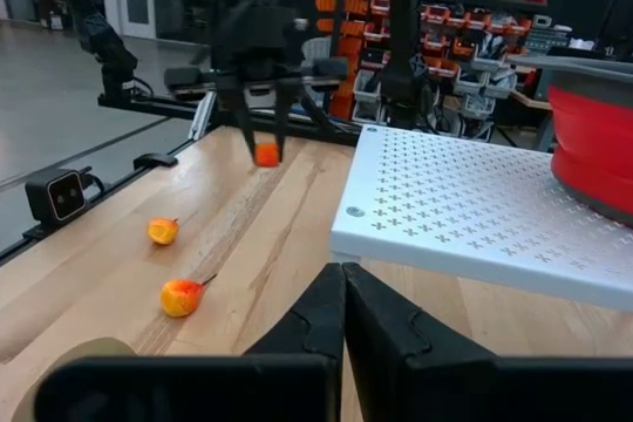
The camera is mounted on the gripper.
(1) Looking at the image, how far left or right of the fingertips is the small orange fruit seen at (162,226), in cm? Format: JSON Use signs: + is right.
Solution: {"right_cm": -15.4}
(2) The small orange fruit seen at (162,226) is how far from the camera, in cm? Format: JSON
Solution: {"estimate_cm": 38.4}
